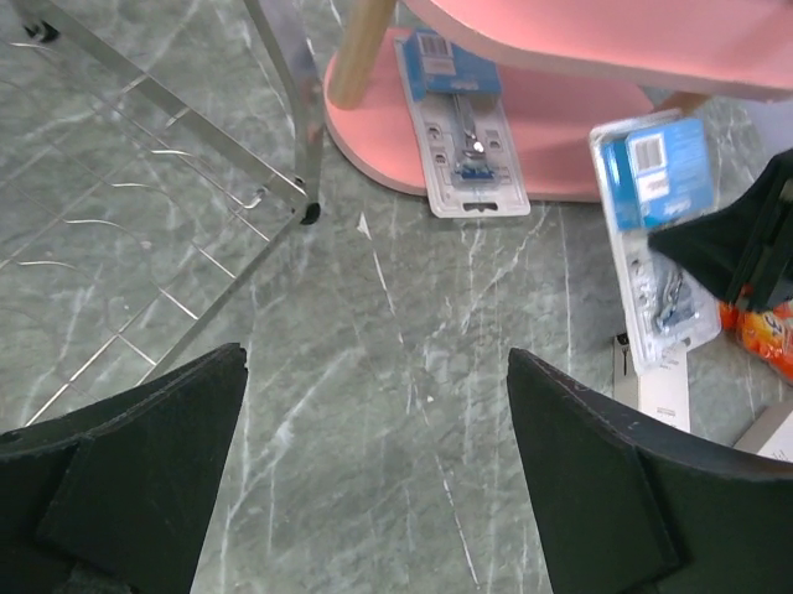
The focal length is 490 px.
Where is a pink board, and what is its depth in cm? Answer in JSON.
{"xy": [552, 110], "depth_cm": 50.9}
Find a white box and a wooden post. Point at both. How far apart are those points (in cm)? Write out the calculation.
White box: at (657, 392), depth ≈ 43.6 cm
Wooden post: at (364, 31), depth ≈ 35.9 cm
Gap across the image ≈ 38.5 cm
Depth gap = 43.6 − 35.9 = 7.7 cm
Distance = √(gap across the image² + depth gap²) = √(38.5² + 7.7²) = 39.3 cm
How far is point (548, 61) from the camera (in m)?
0.293
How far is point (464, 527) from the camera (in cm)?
38.2
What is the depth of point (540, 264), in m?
0.483
